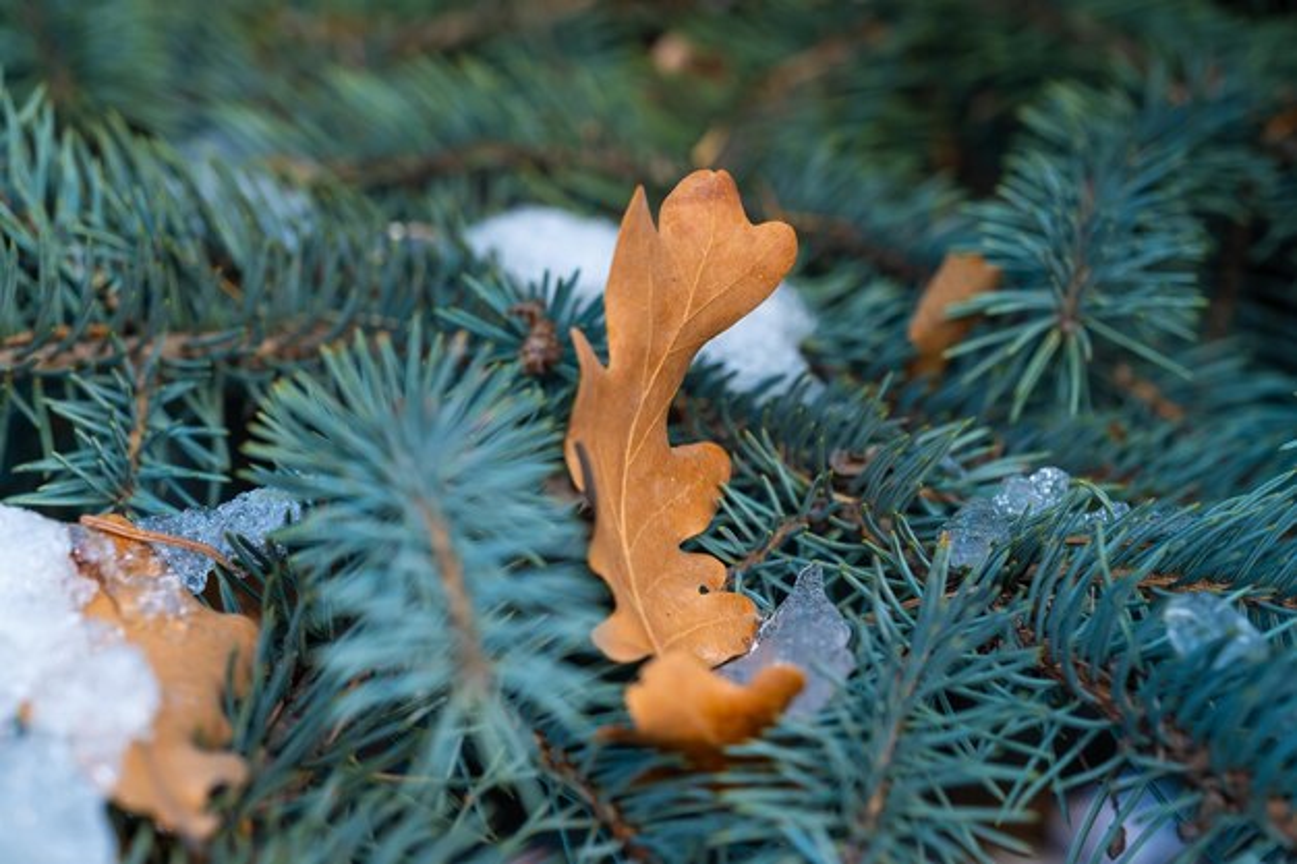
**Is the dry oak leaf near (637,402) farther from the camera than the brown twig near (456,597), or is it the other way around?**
The dry oak leaf.

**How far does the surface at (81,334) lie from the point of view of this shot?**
37.5 cm.

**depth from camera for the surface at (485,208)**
47.6 cm.

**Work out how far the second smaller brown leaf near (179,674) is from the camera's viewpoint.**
30.9 cm.

